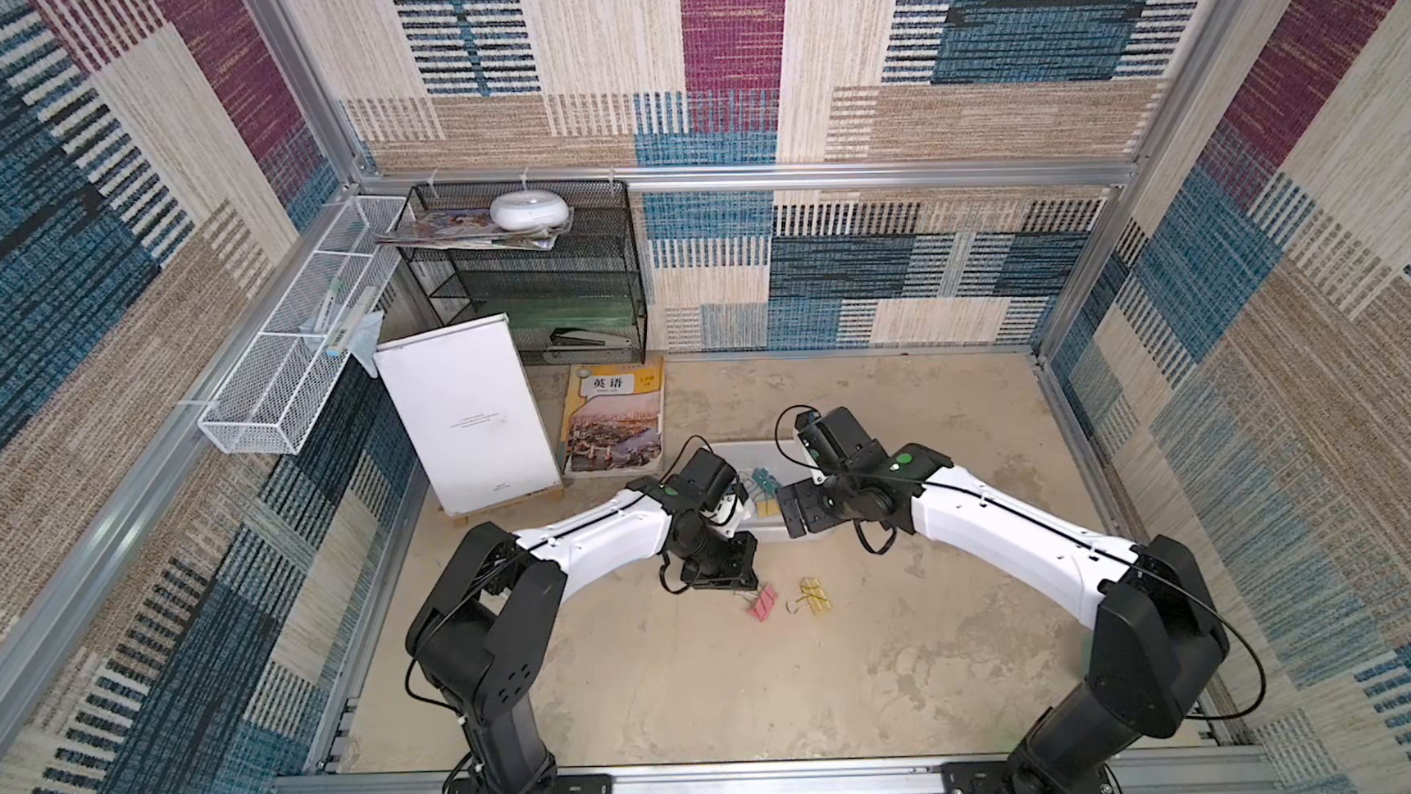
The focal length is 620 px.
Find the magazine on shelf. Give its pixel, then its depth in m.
(475, 229), 0.917 m
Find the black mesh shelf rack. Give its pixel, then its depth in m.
(576, 301), 1.115 m
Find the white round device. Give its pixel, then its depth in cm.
(530, 211), 87.7 cm
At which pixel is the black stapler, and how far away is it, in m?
(566, 335), 1.124 m
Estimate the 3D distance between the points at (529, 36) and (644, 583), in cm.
76.7
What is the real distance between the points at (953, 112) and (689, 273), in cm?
49.4
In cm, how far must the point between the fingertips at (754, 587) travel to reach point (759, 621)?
5.0
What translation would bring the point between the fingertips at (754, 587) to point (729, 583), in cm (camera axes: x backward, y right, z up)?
7.3, -3.6, 2.6
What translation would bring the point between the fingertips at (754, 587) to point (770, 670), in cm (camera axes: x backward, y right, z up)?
1.2, 2.1, -11.1
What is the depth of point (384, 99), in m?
0.87
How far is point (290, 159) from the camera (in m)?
0.83
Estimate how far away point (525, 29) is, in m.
0.81
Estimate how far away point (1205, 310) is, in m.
0.85
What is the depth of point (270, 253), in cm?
78.9
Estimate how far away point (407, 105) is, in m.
0.88
